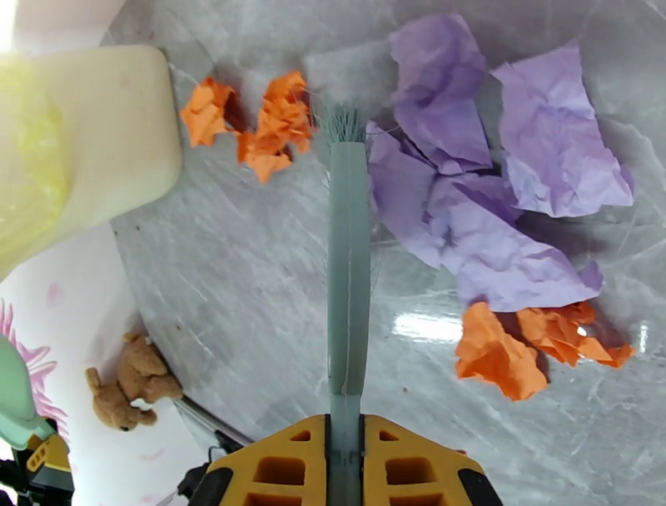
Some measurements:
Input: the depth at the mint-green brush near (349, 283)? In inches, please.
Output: It's 3 in away.
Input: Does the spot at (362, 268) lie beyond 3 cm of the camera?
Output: Yes.
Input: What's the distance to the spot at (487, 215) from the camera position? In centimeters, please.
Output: 15 cm, roughly.
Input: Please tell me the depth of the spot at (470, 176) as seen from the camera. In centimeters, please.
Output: Roughly 16 cm.
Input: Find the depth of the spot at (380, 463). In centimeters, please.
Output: Approximately 7 cm.
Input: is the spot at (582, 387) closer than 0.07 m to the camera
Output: No.
